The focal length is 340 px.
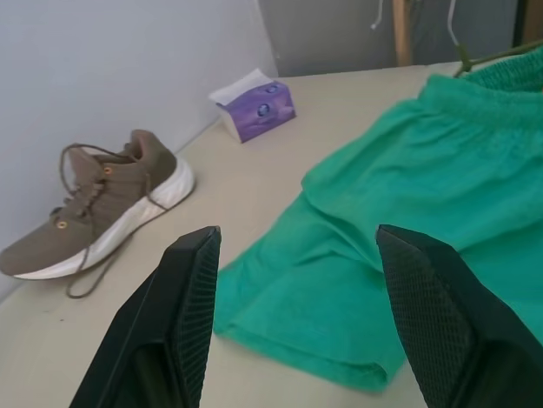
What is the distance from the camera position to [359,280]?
0.957ft

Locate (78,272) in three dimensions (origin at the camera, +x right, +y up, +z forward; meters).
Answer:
(-0.256, -0.091, 0.449)

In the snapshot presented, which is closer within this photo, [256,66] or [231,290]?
[231,290]

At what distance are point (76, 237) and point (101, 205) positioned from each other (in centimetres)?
4.9

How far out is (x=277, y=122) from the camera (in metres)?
0.638

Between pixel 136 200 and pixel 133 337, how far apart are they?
443 millimetres

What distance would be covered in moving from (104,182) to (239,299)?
0.801ft

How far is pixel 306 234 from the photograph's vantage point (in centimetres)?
32.8

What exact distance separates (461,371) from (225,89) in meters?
0.672

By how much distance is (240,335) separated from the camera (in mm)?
292

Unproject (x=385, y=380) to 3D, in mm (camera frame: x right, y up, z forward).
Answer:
(76, -118, 226)

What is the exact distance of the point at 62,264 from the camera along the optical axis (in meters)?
0.413

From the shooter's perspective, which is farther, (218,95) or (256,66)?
(256,66)

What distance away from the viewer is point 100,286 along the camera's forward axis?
0.416 m

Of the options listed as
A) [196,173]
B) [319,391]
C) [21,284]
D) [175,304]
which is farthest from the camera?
[196,173]

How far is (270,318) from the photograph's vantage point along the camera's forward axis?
290 millimetres

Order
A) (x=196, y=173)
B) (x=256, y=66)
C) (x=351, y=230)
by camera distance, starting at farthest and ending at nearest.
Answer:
(x=256, y=66), (x=196, y=173), (x=351, y=230)

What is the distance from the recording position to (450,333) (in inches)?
2.53

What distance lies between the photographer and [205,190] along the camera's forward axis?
0.536 metres

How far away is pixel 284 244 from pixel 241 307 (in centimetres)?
7.1

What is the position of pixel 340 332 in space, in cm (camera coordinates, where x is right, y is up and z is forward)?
(5.3, -9.9, 26.3)

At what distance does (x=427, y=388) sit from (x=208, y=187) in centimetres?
49.0

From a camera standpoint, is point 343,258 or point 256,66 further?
point 256,66
